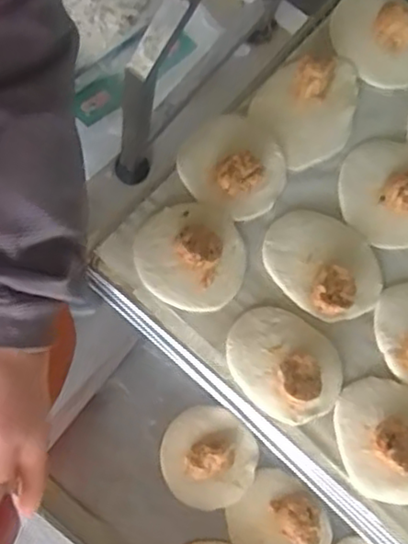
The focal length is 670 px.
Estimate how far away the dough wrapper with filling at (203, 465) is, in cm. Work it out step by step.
Edge pixels: (209, 405), (209, 511)
Physical size ≈ 9.9 cm
Size in pixels = 511 − 405 = 106 px
Depth = focal length × physical size ÷ size in pixels = 670 × 9.9 ÷ 106 = 62.6 cm
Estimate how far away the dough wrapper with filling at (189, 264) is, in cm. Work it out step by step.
Edge pixels: (132, 257), (246, 257)
Physical size ≈ 10.3 cm
Size in pixels = 246 − 132 = 114 px
Depth = focal length × physical size ÷ size in pixels = 670 × 10.3 ÷ 114 = 60.5 cm
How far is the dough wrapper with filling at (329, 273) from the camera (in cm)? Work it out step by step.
Edge pixels: (263, 266), (379, 266)
Physical size ≈ 10.4 cm
Size in pixels = 379 − 263 = 116 px
Depth = focal length × physical size ÷ size in pixels = 670 × 10.4 ÷ 116 = 60.1 cm
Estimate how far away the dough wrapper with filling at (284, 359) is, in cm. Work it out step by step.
Edge pixels: (231, 326), (334, 406)
Physical size ≈ 11.2 cm
Size in pixels = √((334 − 231)² + (406 − 326)²) = 130 px
Depth = focal length × physical size ÷ size in pixels = 670 × 11.2 ÷ 130 = 57.7 cm
